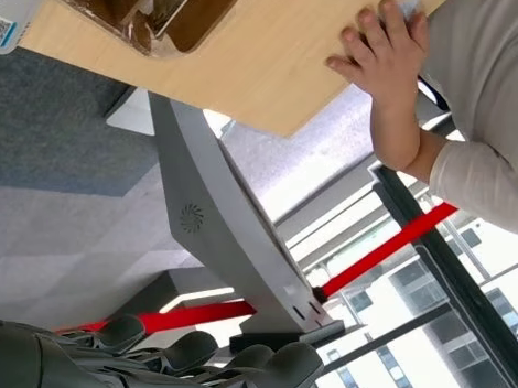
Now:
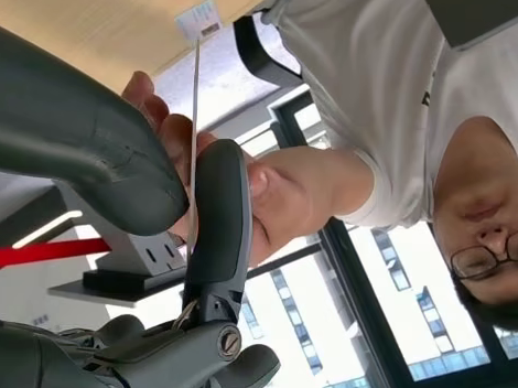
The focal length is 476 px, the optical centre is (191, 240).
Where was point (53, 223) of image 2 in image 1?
[166, 307]
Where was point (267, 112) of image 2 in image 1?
[367, 175]
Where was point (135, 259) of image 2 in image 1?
[281, 318]
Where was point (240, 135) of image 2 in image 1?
[341, 201]
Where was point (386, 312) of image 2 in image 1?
out of view
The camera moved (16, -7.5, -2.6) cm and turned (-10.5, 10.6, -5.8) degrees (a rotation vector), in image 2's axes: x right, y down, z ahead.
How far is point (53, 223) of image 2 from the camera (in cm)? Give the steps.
In image 1: (166, 307)
Lens distortion: small
Without the rotation = (166, 307) rotated by (10.5, -10.6, 5.8) degrees = (74, 212)
Disparity in x = 74 - 53 = 21 px
Pixels from centre = 74 - 191 = -117 px
Depth = (focal length * move right - pixels from centre * move ahead) / disparity = (476 * 16 - (-117) * (-2.6)) / 21 = (7616 - 304.2) / 21 = 7311.8 / 21 = 348.2 cm
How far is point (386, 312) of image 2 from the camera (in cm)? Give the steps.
In image 1: out of view, so can't triangulate
Depth by eye: about 361.6 cm
